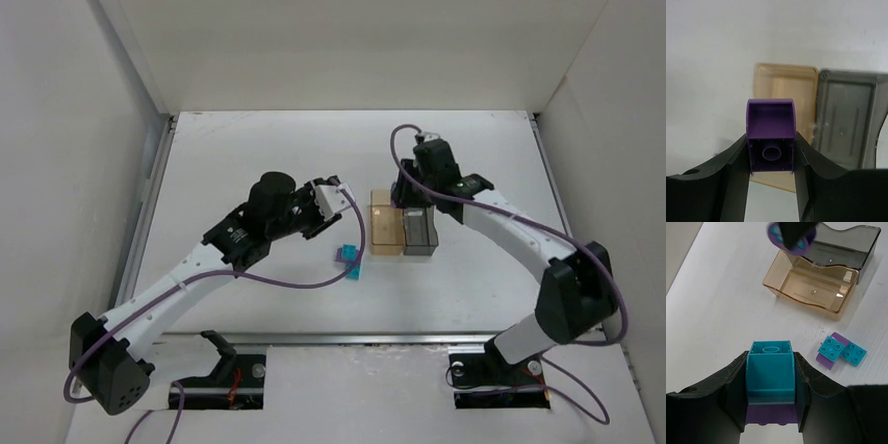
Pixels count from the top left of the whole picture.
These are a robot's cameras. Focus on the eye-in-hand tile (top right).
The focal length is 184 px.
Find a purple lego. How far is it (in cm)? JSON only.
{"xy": [770, 124], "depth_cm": 13.0}
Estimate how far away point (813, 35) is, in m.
0.273
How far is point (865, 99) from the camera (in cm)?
26.0
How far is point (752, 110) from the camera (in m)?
0.137
